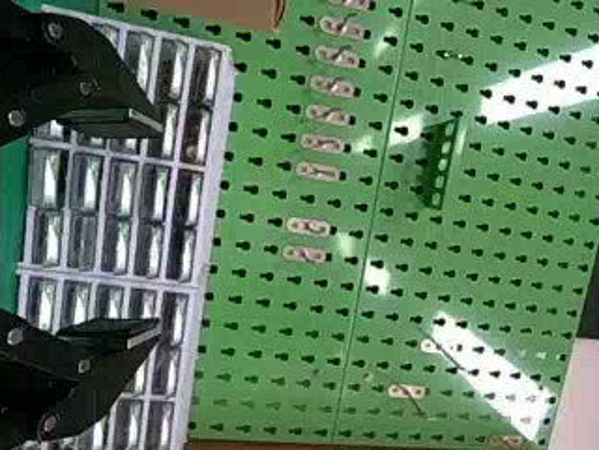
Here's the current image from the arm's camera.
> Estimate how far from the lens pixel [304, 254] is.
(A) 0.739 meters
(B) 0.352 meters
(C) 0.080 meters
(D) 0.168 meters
(A) 0.739 meters
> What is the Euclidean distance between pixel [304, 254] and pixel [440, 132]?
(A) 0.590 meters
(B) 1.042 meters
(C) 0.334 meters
(C) 0.334 meters
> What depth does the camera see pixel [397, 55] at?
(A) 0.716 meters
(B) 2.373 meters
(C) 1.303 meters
(A) 0.716 meters
